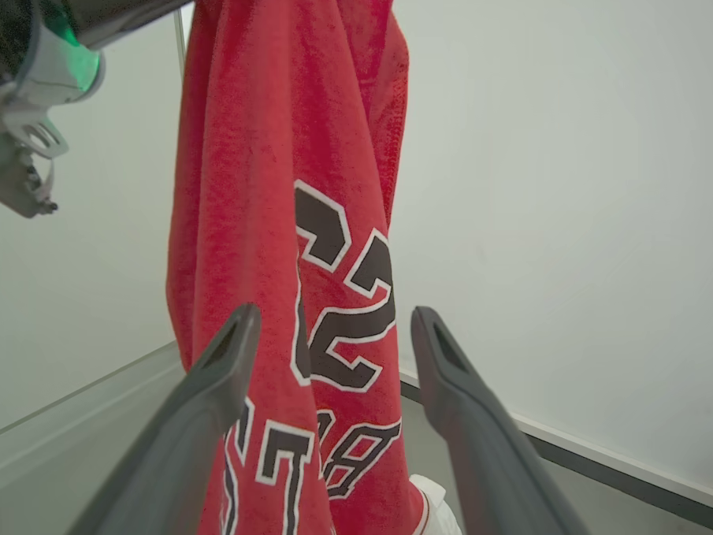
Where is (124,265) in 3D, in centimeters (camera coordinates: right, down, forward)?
(-45.6, -0.4, 73.5)

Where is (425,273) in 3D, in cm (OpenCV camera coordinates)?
(13.1, 1.1, 74.3)

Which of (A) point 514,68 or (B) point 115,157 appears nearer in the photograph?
(A) point 514,68

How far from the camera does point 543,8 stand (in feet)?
1.717

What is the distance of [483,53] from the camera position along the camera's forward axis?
0.582m

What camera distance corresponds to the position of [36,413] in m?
0.634

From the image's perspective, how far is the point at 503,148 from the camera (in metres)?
0.603

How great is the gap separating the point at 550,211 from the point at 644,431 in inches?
15.06

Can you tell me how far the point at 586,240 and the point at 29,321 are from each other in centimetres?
89.6

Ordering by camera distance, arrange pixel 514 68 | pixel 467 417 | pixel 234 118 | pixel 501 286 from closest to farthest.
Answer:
pixel 467 417 → pixel 234 118 → pixel 514 68 → pixel 501 286

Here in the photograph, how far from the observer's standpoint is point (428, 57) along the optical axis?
62.7cm

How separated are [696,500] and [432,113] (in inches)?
29.21

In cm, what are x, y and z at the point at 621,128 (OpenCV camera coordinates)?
(34.2, -17.9, 51.2)

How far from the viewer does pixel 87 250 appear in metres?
0.671

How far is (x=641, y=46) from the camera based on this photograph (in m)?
0.477

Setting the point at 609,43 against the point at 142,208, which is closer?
the point at 609,43

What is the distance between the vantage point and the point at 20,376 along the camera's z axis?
1.987 feet

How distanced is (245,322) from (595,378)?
68.7 cm

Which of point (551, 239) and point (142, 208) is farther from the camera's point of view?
point (142, 208)

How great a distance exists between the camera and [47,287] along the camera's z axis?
625 mm

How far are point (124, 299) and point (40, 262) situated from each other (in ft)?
0.540

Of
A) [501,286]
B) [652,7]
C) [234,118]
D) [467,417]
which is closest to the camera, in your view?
[467,417]

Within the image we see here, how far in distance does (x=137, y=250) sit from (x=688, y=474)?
1.035m
